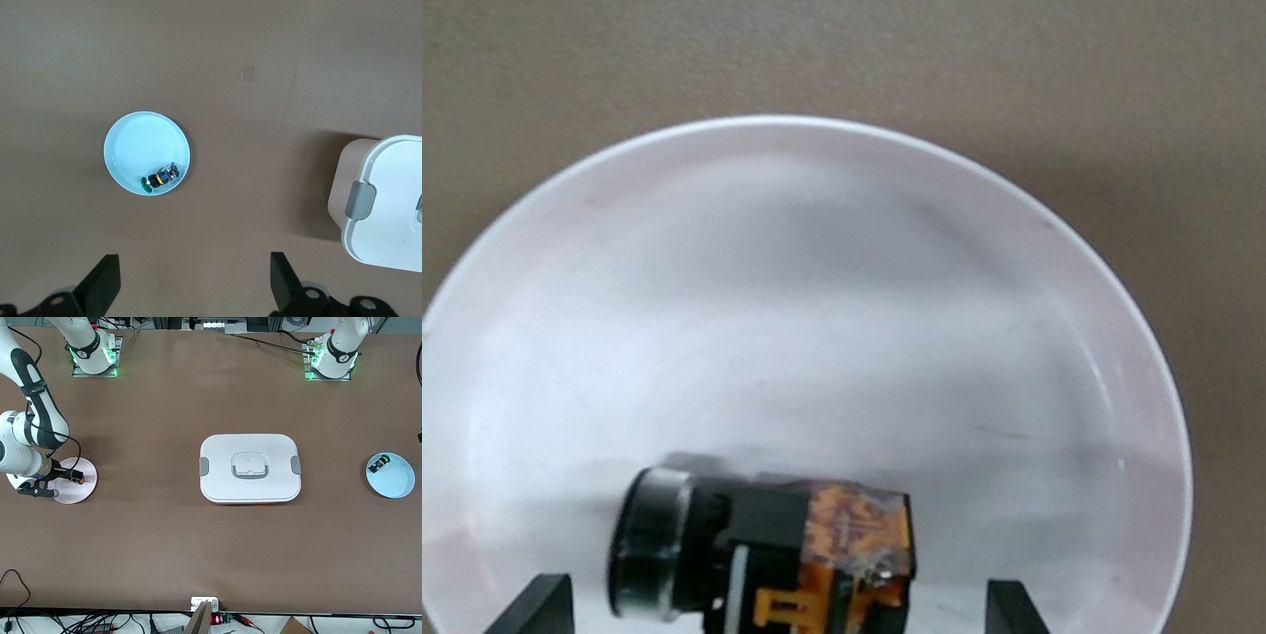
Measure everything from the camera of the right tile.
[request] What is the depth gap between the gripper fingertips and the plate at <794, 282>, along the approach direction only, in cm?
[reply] 1.0 cm
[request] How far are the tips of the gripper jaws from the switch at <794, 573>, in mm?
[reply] 16 mm
